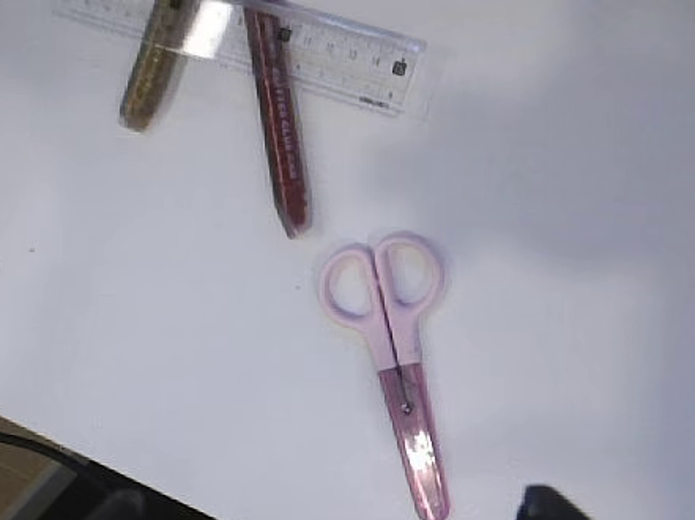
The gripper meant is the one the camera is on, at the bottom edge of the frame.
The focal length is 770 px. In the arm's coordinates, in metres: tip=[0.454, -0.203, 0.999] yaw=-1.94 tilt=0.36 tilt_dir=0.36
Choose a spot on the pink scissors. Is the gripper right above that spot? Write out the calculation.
Pink scissors: pixel (390, 322)
Going straight down, the gripper lands at: (436, 329)
Error right in the image ≈ -0.018 m
Error up in the image ≈ 0.003 m
Image right, in the arm's axes = (cos(yaw), sin(yaw)) = (cos(-1.94), sin(-1.94)) = (-0.361, -0.933)
Image up, in the arm's axes = (-sin(yaw), cos(yaw)) = (0.933, -0.361)
Move = error right × image right + error up × image up = -0.018 × (-0.361, -0.933) + 0.003 × (0.933, -0.361) = (0.009, 0.016) m
Goal = tip + move = (0.454, -0.203) + (0.009, 0.016) = (0.463, -0.187) m
Distance to move = √(0.009² + 0.016²) = 0.018 m
Lined up (within 0.02 m)? 0.018 < 0.02, so yes
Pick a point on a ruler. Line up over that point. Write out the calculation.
Ruler: pixel (341, 59)
Going straight down, the gripper lands at: (436, 329)
Error right in the image ≈ -0.043 m
Error up in the image ≈ 0.111 m
Image right, in the arm's axes = (cos(yaw), sin(yaw)) = (cos(-1.94), sin(-1.94)) = (-0.361, -0.933)
Image up, in the arm's axes = (-sin(yaw), cos(yaw)) = (0.933, -0.361)
Move = error right × image right + error up × image up = -0.043 × (-0.361, -0.933) + 0.111 × (0.933, -0.361) = (0.119, 0.000) m
Goal = tip + move = (0.454, -0.203) + (0.119, 0.000) = (0.573, -0.203) m
Distance to move = √(0.119² + 0.000²) = 0.119 m
Already lined up (within 0.02 m)? 0.119 ≥ 0.02, so no
